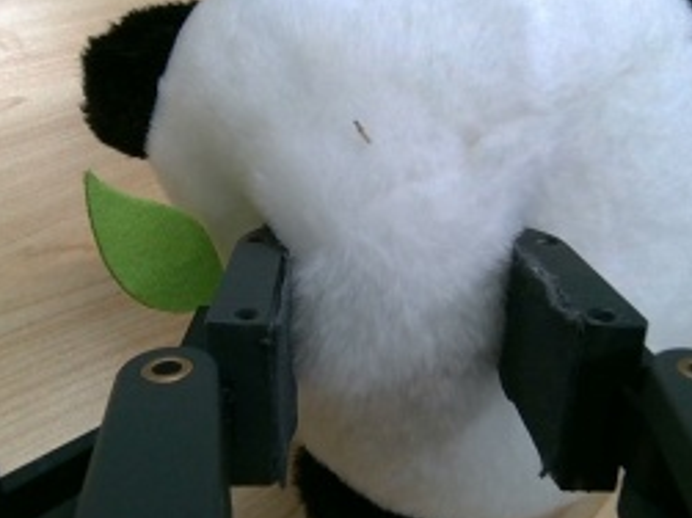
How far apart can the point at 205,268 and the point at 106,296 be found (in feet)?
0.199

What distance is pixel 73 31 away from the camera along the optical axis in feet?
0.722

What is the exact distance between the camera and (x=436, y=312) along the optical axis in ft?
0.296

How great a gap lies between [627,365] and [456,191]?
0.111 ft

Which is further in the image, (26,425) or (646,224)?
(26,425)

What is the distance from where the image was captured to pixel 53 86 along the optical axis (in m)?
0.202

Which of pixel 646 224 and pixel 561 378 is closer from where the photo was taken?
pixel 561 378

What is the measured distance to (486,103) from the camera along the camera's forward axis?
0.090 metres

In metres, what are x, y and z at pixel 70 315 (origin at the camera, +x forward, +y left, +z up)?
(0.158, 0.073, -0.015)

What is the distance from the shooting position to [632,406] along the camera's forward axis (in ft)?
0.228

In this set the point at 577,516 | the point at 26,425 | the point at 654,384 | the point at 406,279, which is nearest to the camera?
the point at 654,384

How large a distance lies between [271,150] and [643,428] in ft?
0.202

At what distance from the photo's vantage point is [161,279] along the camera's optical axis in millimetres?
114

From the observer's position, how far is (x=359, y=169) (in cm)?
8.8

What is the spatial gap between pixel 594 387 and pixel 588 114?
0.053m

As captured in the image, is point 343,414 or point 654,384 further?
point 343,414

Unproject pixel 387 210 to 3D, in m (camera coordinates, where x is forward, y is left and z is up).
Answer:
(0.088, -0.006, 0.007)

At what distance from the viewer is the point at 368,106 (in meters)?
0.089

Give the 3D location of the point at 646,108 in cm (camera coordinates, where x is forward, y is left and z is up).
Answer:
(10.5, -5.2, 2.6)

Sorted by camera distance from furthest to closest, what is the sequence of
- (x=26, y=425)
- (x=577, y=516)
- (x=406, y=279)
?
(x=577, y=516)
(x=26, y=425)
(x=406, y=279)

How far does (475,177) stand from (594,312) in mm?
28

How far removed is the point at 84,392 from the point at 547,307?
0.118m

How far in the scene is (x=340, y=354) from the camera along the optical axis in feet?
0.301
